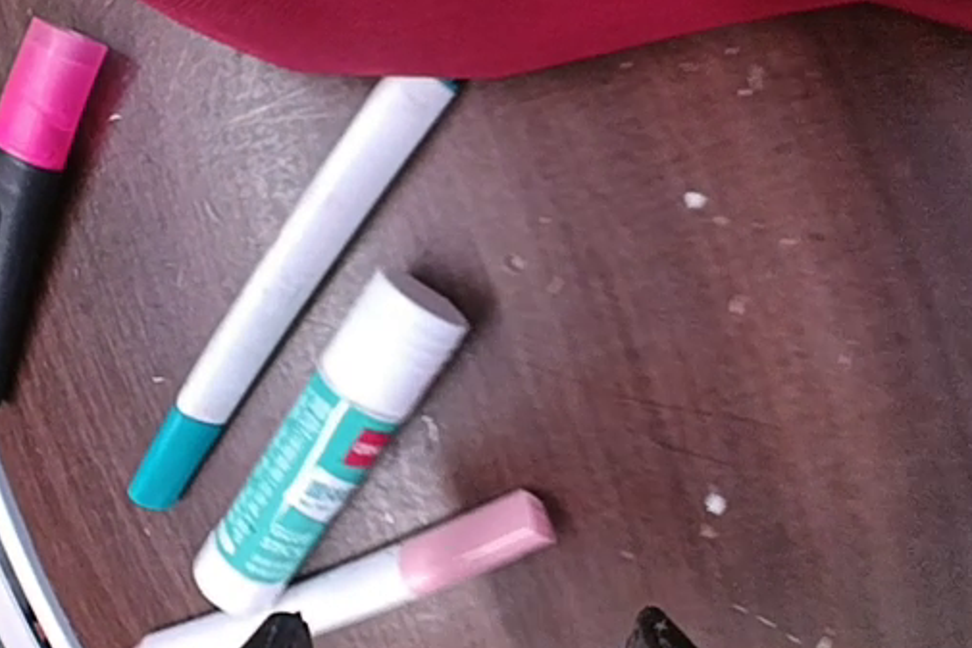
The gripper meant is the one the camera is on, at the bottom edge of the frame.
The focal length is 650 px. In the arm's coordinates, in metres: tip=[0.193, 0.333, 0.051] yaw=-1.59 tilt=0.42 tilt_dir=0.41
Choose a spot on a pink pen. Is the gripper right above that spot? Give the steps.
Pink pen: pixel (18, 185)
Going straight down, the gripper lands at: (493, 564)
Error right in the image: about -0.112 m
Error up in the image: about 0.082 m
Image right, in the arm's axes = (cos(yaw), sin(yaw)) = (cos(-1.59), sin(-1.59)) = (-0.019, -1.000)
Image up, in the arm's axes = (-sin(yaw), cos(yaw)) = (1.000, -0.019)
Move = error right * image right + error up * image up = -0.112 * (-0.019, -1.000) + 0.082 * (1.000, -0.019) = (0.084, 0.110) m
Target = tip + move = (0.193, 0.333) + (0.084, 0.110) = (0.277, 0.443) m
Distance to move = sqrt(0.084^2 + 0.110^2) = 0.138 m
Lined up (within 0.02 m)? 0.138 >= 0.02, so no
